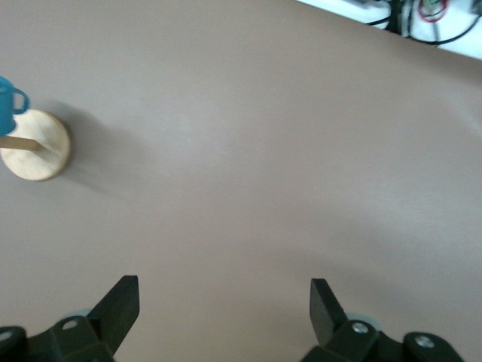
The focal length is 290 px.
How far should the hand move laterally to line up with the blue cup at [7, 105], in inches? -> 12.8 in left
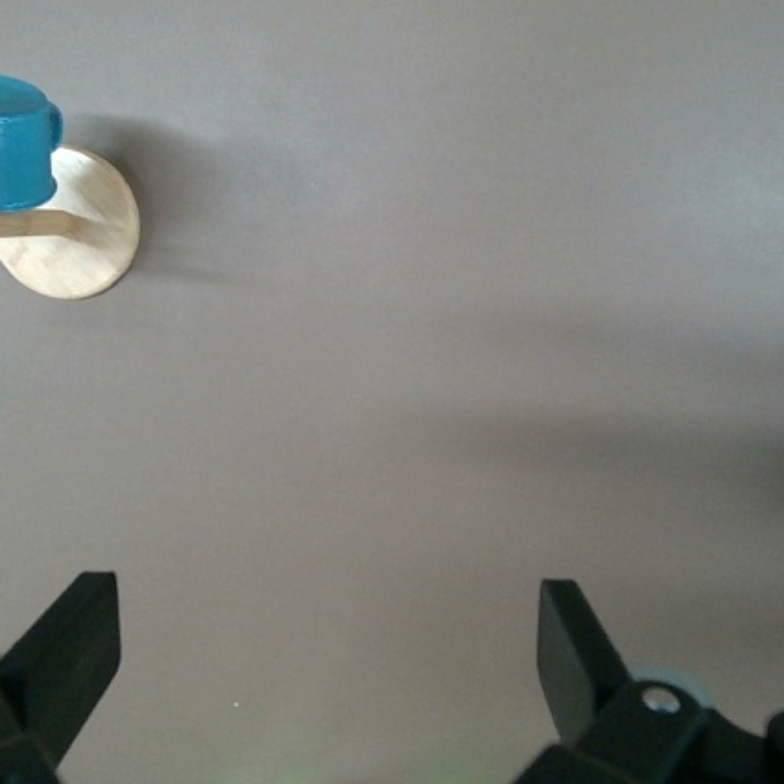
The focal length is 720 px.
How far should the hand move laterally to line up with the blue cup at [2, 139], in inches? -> 9.1 in left
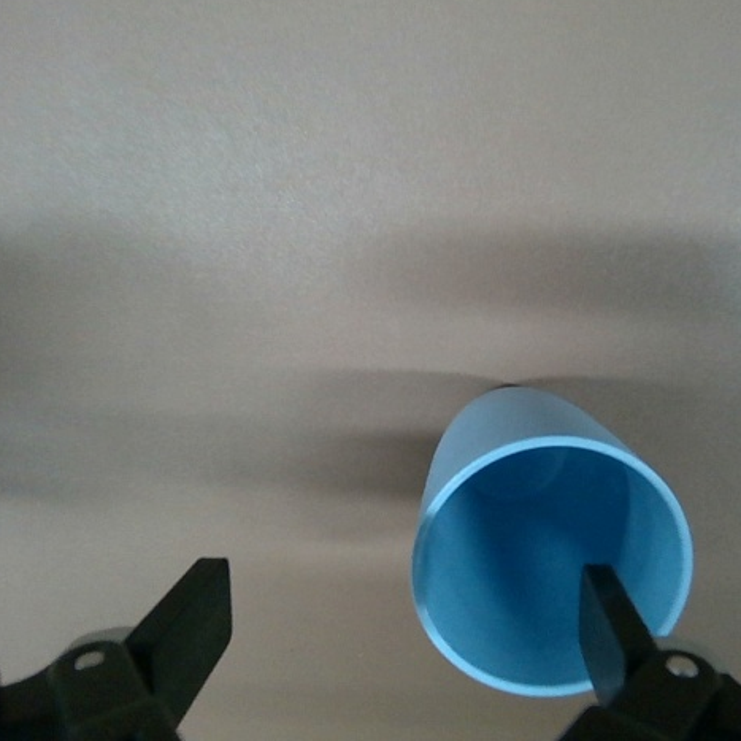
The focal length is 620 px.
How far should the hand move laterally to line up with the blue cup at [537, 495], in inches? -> 2.0 in right
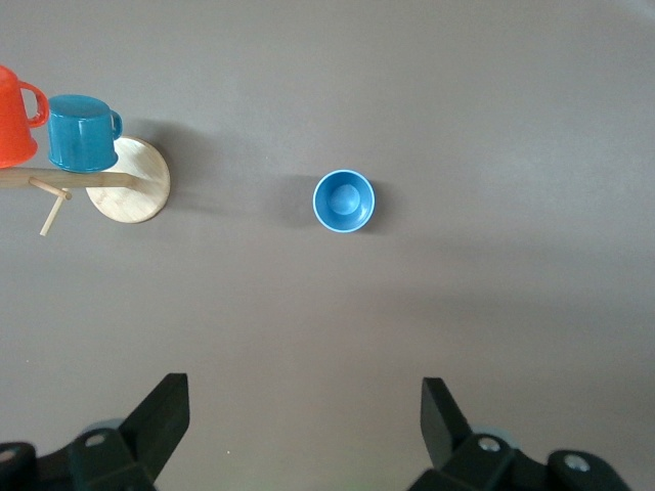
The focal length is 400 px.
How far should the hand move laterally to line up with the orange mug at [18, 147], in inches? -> 10.6 in left
